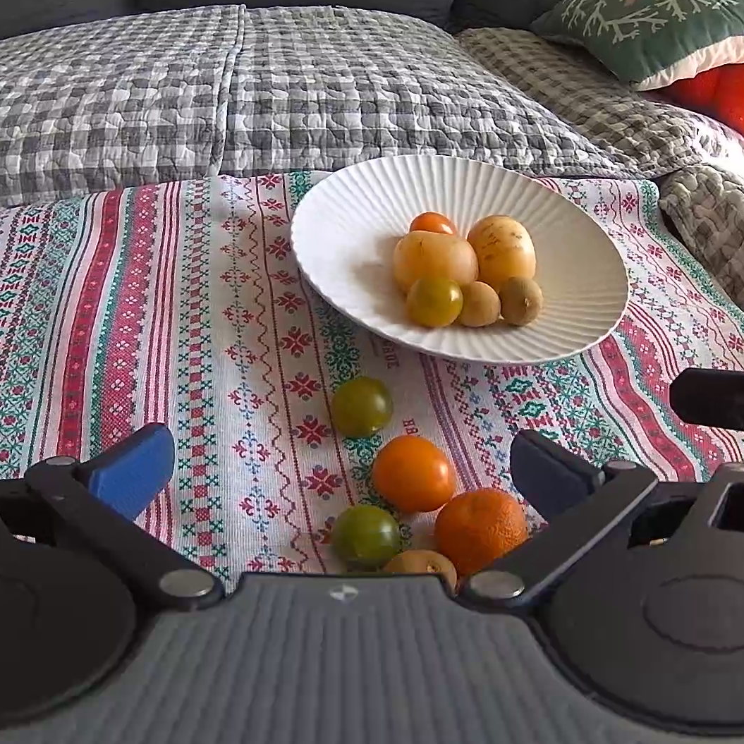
Going by the image alone, is the cloth at (6, 321) on the right or the left of the plate at (345, 223)?
A) right B) left
B
Which is it in the photo: is the tangerine to the left or to the right of the cloth at (6, 321)?
A) left B) right
B
Moving the cloth at (6, 321) so it sits at the tangerine: farther from the camera, or closer to the camera?
A) closer B) farther
A
Moving the cloth at (6, 321) horizontally to reach the green tomato at (362, 406): right or left?
A) right B) left
A
Is the green tomato at (362, 406) narrow enough to fit between fingers with a 5 cm opening?
A) Yes B) No
A
